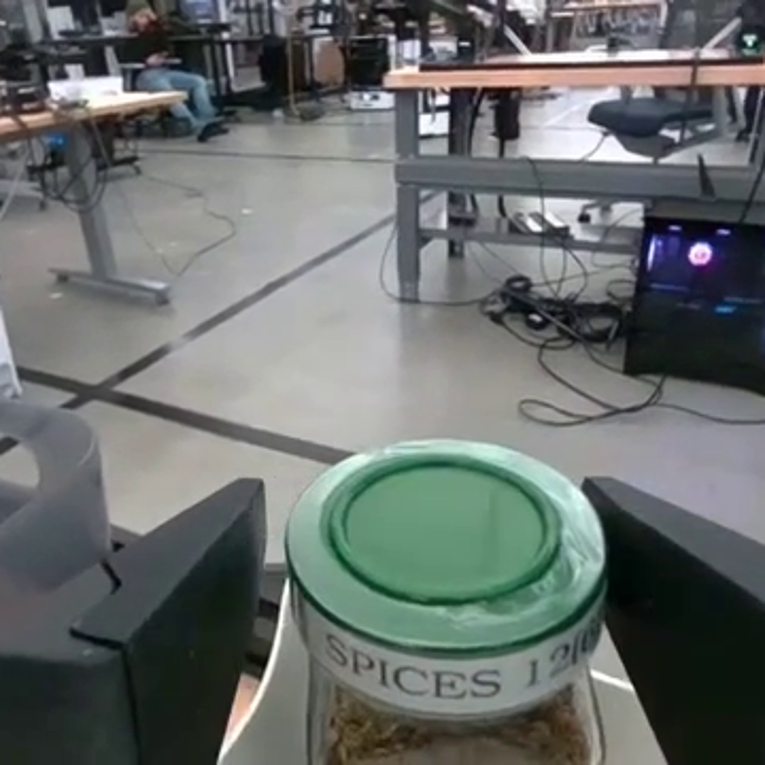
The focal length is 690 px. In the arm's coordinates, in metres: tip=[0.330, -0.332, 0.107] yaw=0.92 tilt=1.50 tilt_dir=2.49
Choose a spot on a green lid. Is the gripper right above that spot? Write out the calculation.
Green lid: pixel (445, 557)
Spot straight below the gripper: (420, 502)
Error right in the image ≈ 0.001 m
Error up in the image ≈ -0.022 m
Image right, in the arm's axes = (cos(yaw), sin(yaw)) = (cos(0.92), sin(0.92)) = (0.606, 0.796)
Image up, in the arm's axes = (-sin(yaw), cos(yaw)) = (-0.796, 0.606)
Move = error right * image right + error up * image up = 0.001 * (0.606, 0.796) + (-0.022) * (-0.796, 0.606) = (0.018, -0.013) m
Target = tip + move = (0.330, -0.332) + (0.018, -0.013) = (0.348, -0.345) m
Distance to move = sqrt(0.018^2 + (-0.013)^2) = 0.022 m
Lined up (within 0.02 m)? 0.022 >= 0.02, so no
